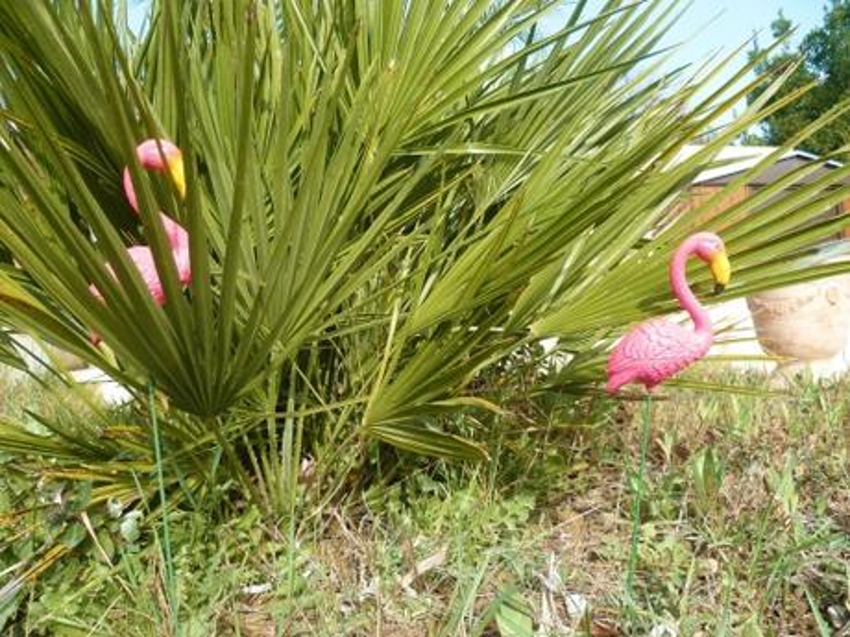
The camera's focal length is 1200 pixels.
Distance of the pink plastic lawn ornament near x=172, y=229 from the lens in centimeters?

293

